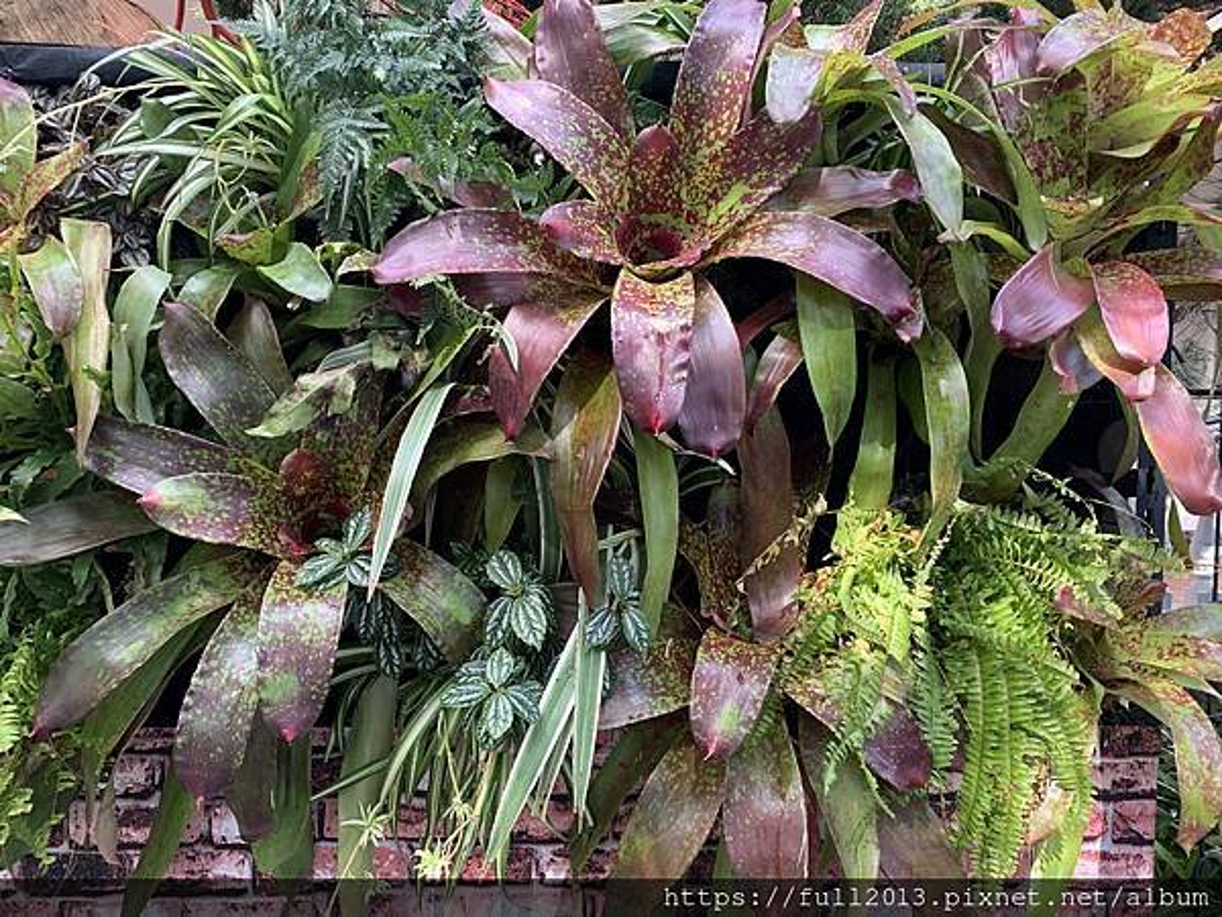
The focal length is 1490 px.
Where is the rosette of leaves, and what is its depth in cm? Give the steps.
Location: (257, 559)
Edge pixels: (212, 791), (265, 310)
Size in pixels = √((265 − 212)² + (791 − 310)²) = 484 px
Physical size ≈ 48.0 cm
Distance = focal length × physical size / size in pixels = 1490 × 48.0 / 484 = 147.8 cm
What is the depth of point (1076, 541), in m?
1.492
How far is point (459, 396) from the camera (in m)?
1.494
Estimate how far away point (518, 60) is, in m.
1.578
